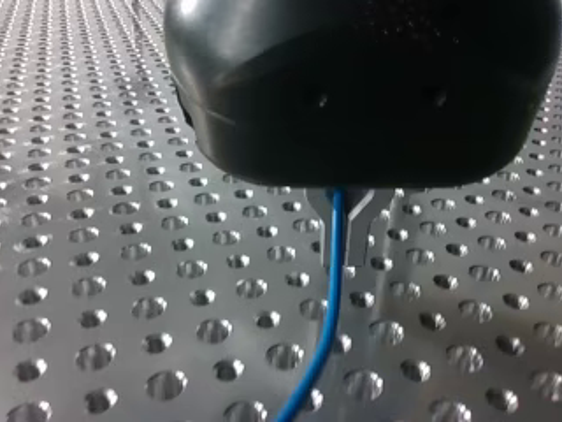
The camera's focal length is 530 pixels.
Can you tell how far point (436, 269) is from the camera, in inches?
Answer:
6.4in.
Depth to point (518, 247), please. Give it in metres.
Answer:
Estimated at 0.176m.
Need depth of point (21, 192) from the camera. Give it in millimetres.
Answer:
Roughly 196mm.
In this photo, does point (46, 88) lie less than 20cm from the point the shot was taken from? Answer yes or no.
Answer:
no
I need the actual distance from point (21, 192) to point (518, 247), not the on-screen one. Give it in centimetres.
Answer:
About 17.5cm apart.
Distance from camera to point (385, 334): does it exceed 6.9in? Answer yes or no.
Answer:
no
